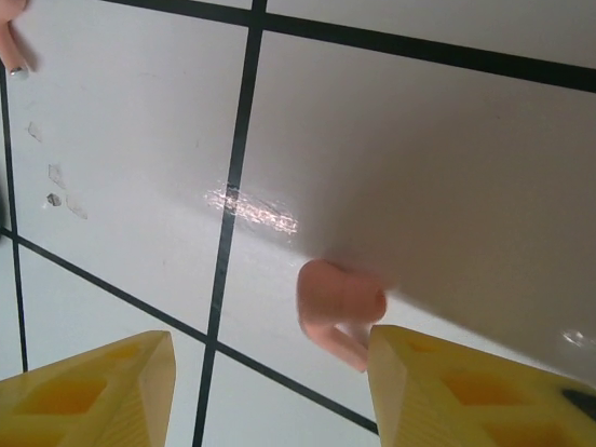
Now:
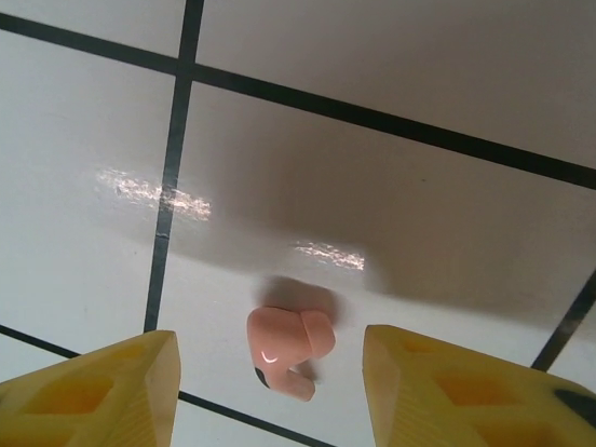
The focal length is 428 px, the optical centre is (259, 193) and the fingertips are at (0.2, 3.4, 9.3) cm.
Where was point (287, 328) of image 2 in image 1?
[335, 285]
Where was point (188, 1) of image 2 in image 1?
out of view
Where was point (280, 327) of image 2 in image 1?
[327, 283]
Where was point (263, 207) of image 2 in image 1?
[324, 162]
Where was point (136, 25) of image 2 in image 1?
out of view
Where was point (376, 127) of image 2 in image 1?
[442, 62]
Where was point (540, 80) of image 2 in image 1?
out of view
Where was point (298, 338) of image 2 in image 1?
[344, 296]
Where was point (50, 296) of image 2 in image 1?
[136, 250]
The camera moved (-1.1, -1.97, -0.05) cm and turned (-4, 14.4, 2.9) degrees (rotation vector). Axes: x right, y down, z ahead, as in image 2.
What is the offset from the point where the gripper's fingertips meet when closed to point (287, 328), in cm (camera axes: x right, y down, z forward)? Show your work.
Match in image 1: (335, 285)
Lens distortion: small
With the camera's turn undone = (335, 285) rotated by (4, -14.4, -2.9) degrees = (230, 252)
Shift in y = 252 - 328 = -76 px
Pixels from centre = 252 - 193 = 59 px
Depth = (focal length * move down - pixels from centre * move ahead) / shift = (428 * (-1.97) - 59 * (-0.05)) / (-76) = (-843.16 - (-2.95)) / (-76) = -840.21 / (-76) = 11.1 cm
Right of the camera = (x - centre x) * depth / focal length = (287 - 259) * 11.1 / 428 = 0.7 cm
Down from the camera = (y - centre y) * depth / focal length = (328 - 193) * 11.1 / 428 = 3.5 cm
Offset = (right, down, depth) - fingertips = (0.7, 3.5, 11.1) - (0.2, 3.4, 9.3) = (0.5, 0.1, 1.8) cm
Is that point where the fingertips would close? no
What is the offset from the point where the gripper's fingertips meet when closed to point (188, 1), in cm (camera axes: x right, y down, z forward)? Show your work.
Match in image 1: out of view, so can't triangulate
Depth by eye ~ 8.9 cm
Right of the camera = (x - centre x) * depth / focal length = (188 - 259) * 8.9 / 428 = -1.5 cm
Down from the camera = (y - centre y) * depth / focal length = (1 - 193) * 8.9 / 428 = -4.0 cm
Offset = (right, down, depth) - fingertips = (-1.5, -4.0, 8.9) - (0.2, 3.4, 9.3) = (-1.7, -7.4, -0.4) cm
Is that point where the fingertips would close? no
